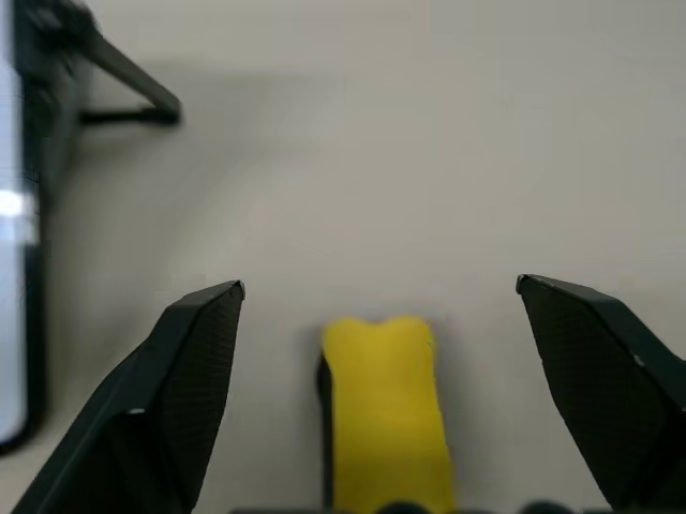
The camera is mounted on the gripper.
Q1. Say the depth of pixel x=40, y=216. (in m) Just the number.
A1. 0.117

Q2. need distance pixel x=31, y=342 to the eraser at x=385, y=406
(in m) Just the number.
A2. 0.096

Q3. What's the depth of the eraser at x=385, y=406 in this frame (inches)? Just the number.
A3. 4.6

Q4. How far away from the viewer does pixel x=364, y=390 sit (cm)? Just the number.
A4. 11.8

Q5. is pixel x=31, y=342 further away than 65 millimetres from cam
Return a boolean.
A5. True

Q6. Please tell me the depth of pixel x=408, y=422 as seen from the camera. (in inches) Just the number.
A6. 4.5

